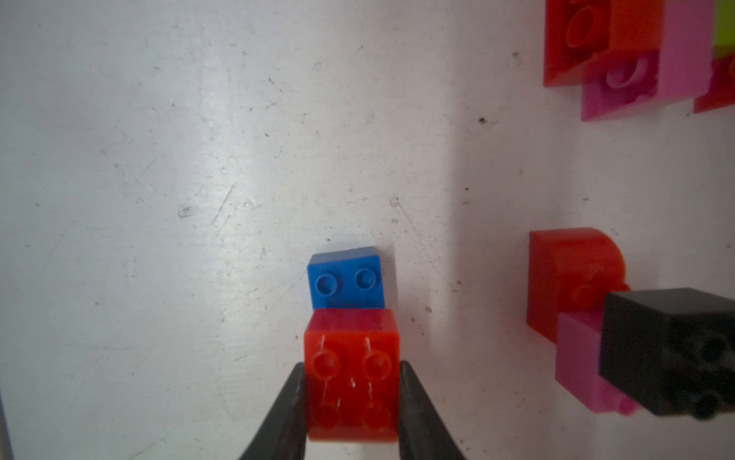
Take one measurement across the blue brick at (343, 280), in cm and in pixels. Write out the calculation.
Real size ≈ 3.1 cm
Edges: (309, 283), (382, 277)
Apparent size = √((382 − 309)² + (283 − 277)²) = 73 px
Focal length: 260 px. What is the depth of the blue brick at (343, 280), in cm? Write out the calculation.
Distance from the camera = focal length × real size ÷ apparent size = 260 × 3.1 ÷ 73 = 11.0 cm
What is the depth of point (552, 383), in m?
0.147
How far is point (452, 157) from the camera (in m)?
0.128
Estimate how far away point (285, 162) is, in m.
0.125
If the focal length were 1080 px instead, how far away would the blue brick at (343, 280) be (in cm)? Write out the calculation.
Distance from the camera = focal length × real size ÷ apparent size = 1080 × 3.1 ÷ 73 = 45.9 cm
